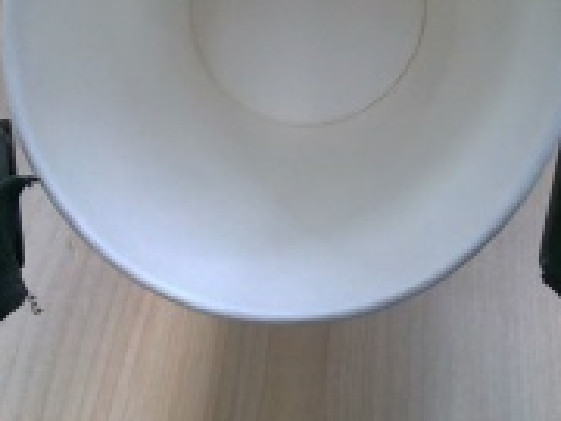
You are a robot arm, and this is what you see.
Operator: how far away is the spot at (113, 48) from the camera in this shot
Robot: Somewhere near 3.9 in.
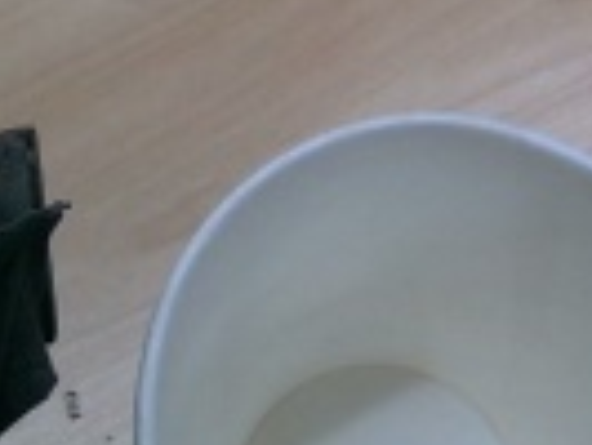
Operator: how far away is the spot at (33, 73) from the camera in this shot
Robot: Somewhere near 8.5 in.
